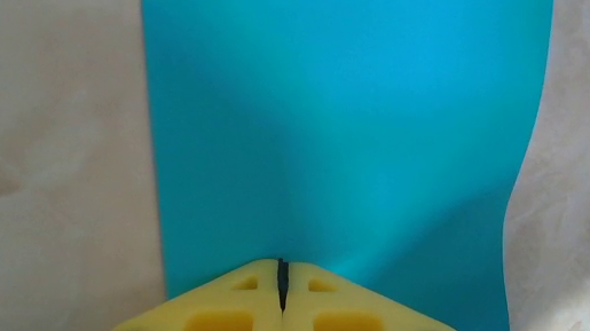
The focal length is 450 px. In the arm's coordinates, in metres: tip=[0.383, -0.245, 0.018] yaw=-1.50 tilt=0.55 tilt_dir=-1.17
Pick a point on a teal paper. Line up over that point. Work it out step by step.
Teal paper: pixel (341, 129)
Spot straight below the gripper: (277, 278)
Offset right in the picture ≈ 0.014 m
Offset up in the picture ≈ 0.032 m
Picture right, in the arm's axes = (cos(yaw), sin(yaw)) = (cos(-1.50), sin(-1.50)) = (0.071, -0.997)
Picture up, in the arm's axes = (-sin(yaw), cos(yaw)) = (0.997, 0.071)
Move = offset right · picture right + offset up · picture up = 0.014 · (0.071, -0.997) + 0.032 · (0.997, 0.071) = (0.033, -0.012) m
Goal = tip + move = (0.383, -0.245) + (0.033, -0.012) = (0.416, -0.257) m
Distance to move = √(0.033² + (-0.012)²) = 0.035 m
Already lined up (within 0.02 m)? 0.035 ≥ 0.02, so no
